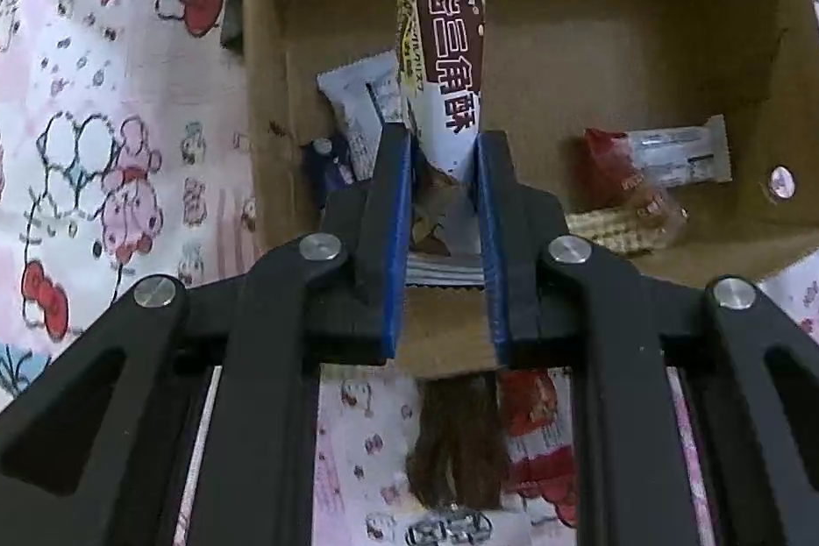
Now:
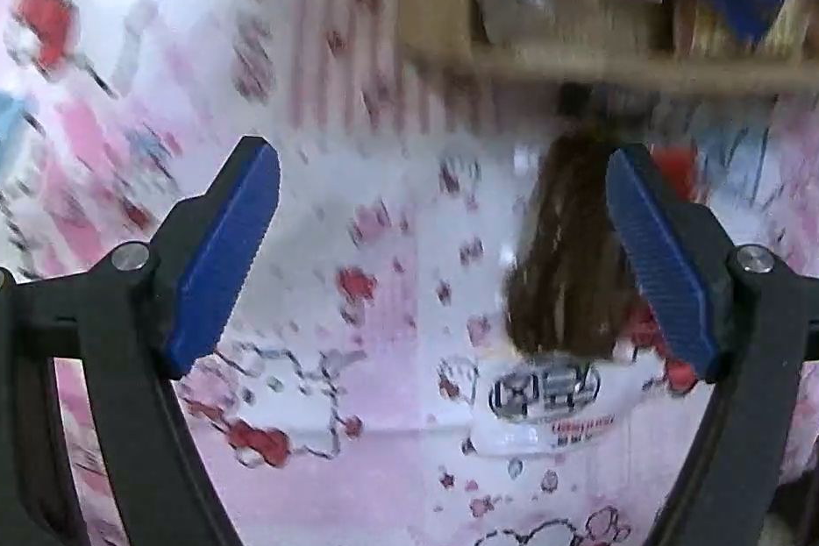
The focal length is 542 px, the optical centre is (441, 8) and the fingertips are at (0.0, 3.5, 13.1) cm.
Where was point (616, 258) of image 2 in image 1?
[482, 439]
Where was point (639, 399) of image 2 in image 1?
[533, 533]
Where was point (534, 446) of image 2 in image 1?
out of view
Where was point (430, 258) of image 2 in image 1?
[344, 450]
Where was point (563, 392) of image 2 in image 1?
[464, 532]
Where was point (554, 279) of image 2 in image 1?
[439, 456]
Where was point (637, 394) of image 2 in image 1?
[529, 530]
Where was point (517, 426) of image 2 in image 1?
out of view
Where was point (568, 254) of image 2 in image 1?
[447, 440]
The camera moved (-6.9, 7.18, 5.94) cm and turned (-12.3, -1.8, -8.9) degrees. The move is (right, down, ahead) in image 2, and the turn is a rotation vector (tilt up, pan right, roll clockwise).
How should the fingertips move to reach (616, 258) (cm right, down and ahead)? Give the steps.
Same point in image 1: (482, 439)
Lens distortion: too large to triangulate
Depth ≈ 18.3 cm
Right of the camera ≈ 6.7 cm
Down from the camera ≈ 9.6 cm
Offset = (right, down, depth) - fingertips = (6.7, 9.6, 18.3) - (0.0, 3.5, 13.1) = (6.7, 6.1, 5.2) cm
Is that point where the fingertips would close? no
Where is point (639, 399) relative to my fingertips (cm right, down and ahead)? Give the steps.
Same point in image 1: (533, 533)
Lens distortion: too large to triangulate
Depth ≈ 17.6 cm
Right of the camera ≈ 8.5 cm
Down from the camera ≈ 16.8 cm
Offset = (right, down, depth) - fingertips = (8.5, 16.8, 17.6) - (0.0, 3.5, 13.1) = (8.5, 13.3, 4.5) cm
Is that point where the fingertips would close? no
